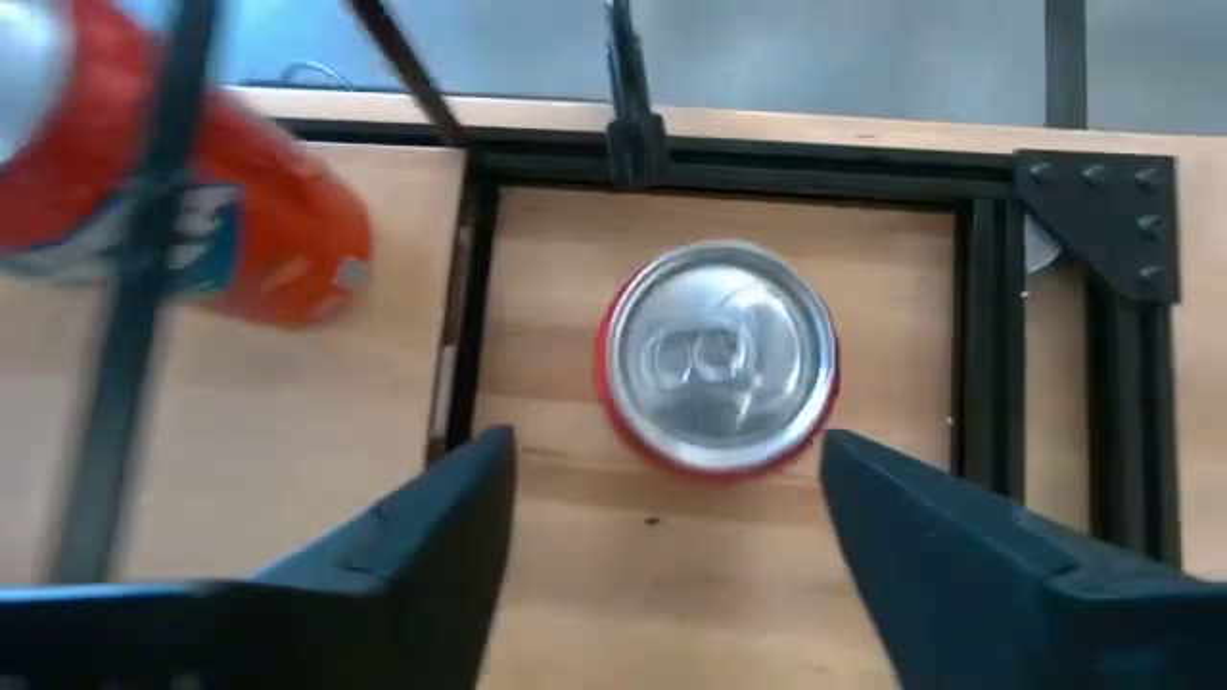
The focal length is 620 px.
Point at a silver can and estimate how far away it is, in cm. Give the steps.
Location: (717, 347)
Opposite edges: (717, 242), (717, 478)
Apparent size = 478 - 242 = 236 px
Actual size ≈ 7.7 cm
Distance = focal length · actual size / apparent size = 620 · 7.7 / 236 = 20.2 cm
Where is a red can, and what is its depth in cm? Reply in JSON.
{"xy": [271, 255], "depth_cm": 19.0}
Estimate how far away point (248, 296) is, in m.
0.197
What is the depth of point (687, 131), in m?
0.283
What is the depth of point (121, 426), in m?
0.131
